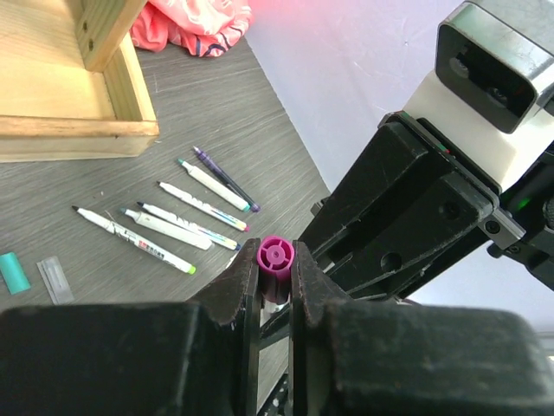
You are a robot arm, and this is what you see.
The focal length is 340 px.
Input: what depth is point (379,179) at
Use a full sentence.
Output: Looking through the camera, point (379,179) is about 6.0 in away.
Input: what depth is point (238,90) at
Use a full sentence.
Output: Looking through the camera, point (238,90) is about 20.8 in away.
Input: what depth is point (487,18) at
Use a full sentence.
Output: Looking through the camera, point (487,18) is about 4.3 in away.
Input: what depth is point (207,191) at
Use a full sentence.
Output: Looking through the camera, point (207,191) is about 16.7 in away.
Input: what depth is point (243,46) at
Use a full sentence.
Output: Looking through the camera, point (243,46) is about 22.7 in away.
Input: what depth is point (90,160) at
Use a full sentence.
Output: Looking through the camera, point (90,160) is about 12.9 in away.
